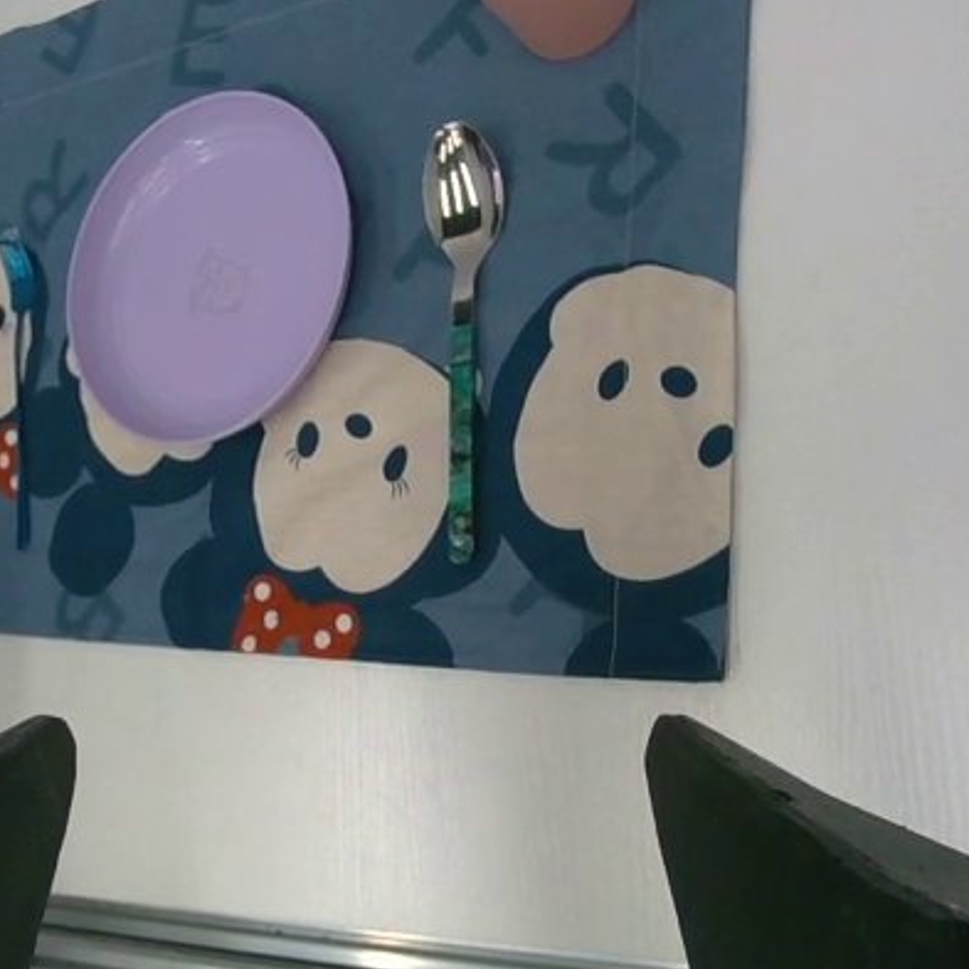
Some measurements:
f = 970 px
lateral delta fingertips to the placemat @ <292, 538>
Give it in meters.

Left by 0.044 m

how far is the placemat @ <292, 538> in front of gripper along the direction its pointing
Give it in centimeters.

~28.1 cm

